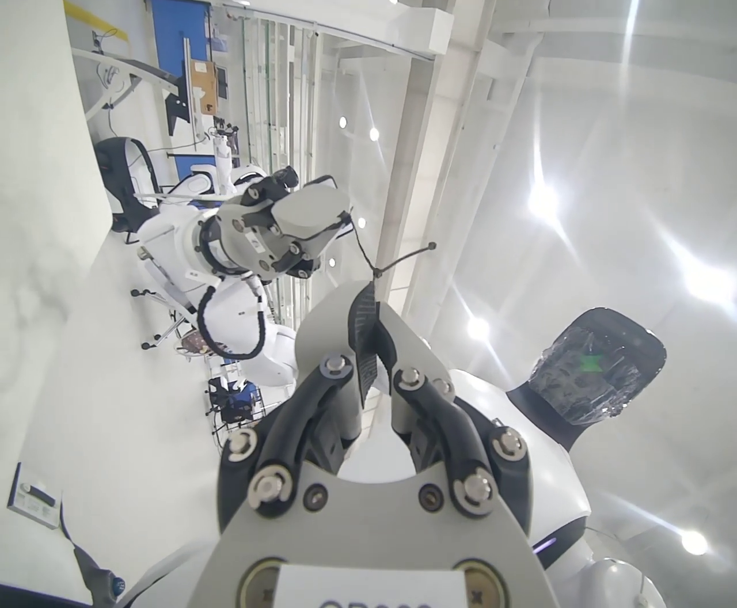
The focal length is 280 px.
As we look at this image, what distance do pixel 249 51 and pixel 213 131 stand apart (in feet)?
13.823

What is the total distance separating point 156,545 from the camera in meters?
1.780

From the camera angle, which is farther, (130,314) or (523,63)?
(523,63)

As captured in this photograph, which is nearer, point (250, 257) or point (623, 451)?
point (250, 257)

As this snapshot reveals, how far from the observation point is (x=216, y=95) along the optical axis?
1.886m

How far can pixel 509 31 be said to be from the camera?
327.8 cm

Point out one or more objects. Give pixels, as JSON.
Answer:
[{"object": "thin black zip tie", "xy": [402, 258]}]

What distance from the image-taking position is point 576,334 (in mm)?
498

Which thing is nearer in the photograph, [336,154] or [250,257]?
[250,257]

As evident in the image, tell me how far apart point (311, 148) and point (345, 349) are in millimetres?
6124

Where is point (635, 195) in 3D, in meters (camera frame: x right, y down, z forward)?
(2.797, -1.169, 2.769)

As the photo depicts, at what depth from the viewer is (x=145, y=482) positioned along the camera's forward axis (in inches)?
73.87

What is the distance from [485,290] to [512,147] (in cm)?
208.9

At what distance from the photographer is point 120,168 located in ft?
6.039

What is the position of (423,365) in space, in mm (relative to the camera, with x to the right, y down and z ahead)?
(17, 22, 97)

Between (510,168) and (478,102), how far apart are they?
3.540 ft

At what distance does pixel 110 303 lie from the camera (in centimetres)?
188.1

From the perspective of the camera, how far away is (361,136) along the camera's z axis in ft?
16.618
